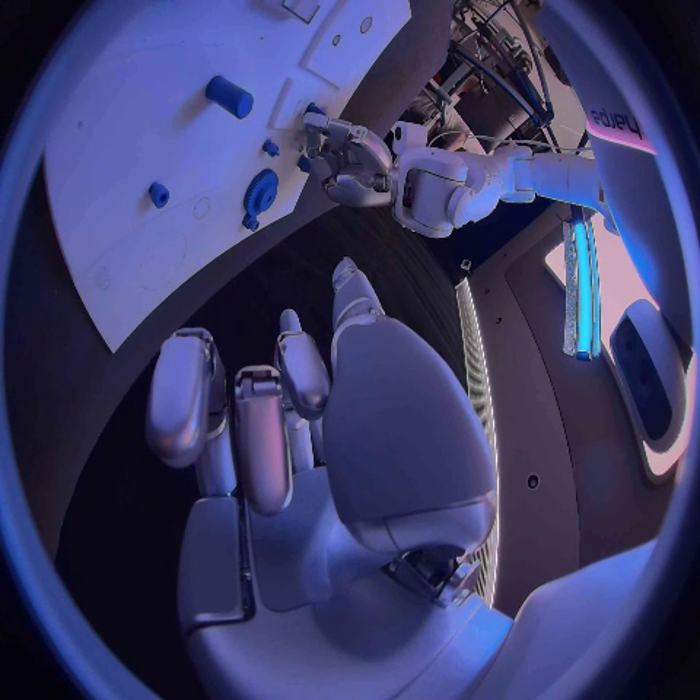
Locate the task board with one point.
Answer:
(131, 248)

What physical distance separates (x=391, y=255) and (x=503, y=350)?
129.6 cm

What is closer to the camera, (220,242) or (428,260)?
(220,242)

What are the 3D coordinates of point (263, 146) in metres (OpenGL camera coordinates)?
(-0.099, 0.198, -0.178)

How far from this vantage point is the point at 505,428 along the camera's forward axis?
115.3 centimetres

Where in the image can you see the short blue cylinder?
[226,98]

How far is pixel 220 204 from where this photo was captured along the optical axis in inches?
7.39

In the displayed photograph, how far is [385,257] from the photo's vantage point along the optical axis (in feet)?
4.859

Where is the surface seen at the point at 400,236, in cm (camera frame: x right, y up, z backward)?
(61.5, 99.7, -197.8)

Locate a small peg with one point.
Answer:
(156, 194)

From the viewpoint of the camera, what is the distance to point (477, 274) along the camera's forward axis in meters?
2.474

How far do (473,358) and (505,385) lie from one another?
50.8 cm

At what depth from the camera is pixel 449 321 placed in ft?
6.508

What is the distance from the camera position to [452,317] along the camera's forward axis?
6.976 ft

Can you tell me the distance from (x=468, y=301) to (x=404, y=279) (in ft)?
4.768

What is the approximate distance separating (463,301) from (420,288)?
1.221 metres

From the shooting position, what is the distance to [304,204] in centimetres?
43.9

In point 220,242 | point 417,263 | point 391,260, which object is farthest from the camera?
point 417,263

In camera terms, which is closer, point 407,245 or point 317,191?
point 317,191

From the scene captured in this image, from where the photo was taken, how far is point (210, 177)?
0.145 m
